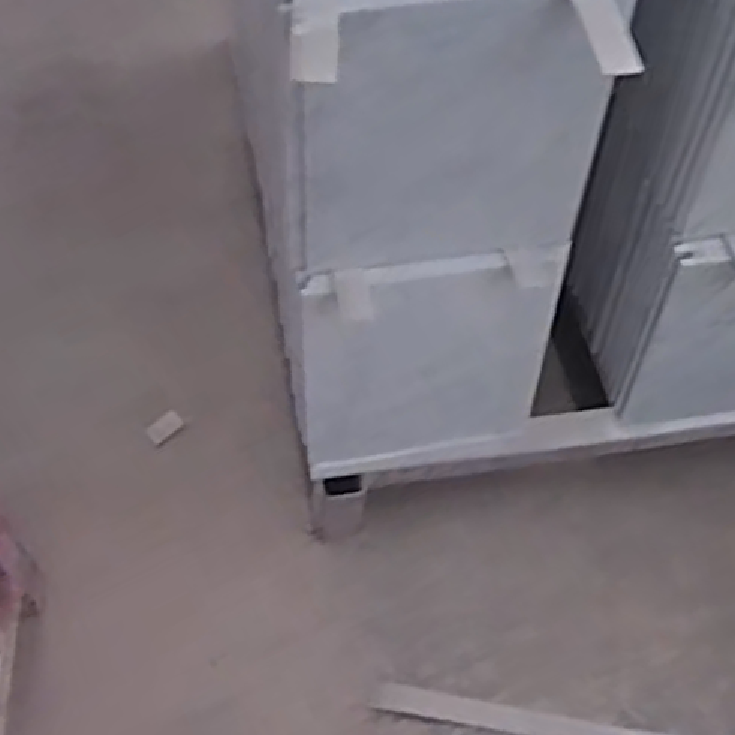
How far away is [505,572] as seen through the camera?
4.324ft

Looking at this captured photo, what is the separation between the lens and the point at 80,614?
127.2 centimetres

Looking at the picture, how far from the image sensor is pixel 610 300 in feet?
4.165

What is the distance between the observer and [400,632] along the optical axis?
1288 mm

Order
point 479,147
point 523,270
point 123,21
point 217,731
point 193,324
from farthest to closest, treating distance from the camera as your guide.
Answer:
1. point 123,21
2. point 193,324
3. point 217,731
4. point 523,270
5. point 479,147

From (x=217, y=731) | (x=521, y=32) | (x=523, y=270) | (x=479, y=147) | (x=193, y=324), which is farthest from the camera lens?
(x=193, y=324)

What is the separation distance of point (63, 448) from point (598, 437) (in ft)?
2.554

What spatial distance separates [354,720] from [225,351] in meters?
0.588

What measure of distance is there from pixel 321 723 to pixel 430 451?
15.50 inches

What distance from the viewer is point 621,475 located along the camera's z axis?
4.488 ft

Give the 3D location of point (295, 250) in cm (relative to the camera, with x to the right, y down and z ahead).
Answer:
(-7.8, -12.5, 101.0)

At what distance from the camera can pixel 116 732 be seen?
1204mm

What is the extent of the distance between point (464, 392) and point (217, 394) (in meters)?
0.431

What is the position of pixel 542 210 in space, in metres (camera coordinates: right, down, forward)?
(0.187, -0.167, 1.022)

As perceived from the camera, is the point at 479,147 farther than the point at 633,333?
No

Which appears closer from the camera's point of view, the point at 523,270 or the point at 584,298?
the point at 523,270

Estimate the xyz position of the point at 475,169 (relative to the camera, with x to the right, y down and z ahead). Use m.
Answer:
(0.110, -0.202, 0.980)

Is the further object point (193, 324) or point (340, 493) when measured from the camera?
point (193, 324)

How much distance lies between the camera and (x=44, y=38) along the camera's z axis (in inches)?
71.04

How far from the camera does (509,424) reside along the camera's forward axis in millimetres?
1251

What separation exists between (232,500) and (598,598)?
0.540 m

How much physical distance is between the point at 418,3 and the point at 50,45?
1.209 metres

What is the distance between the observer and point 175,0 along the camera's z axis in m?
1.787
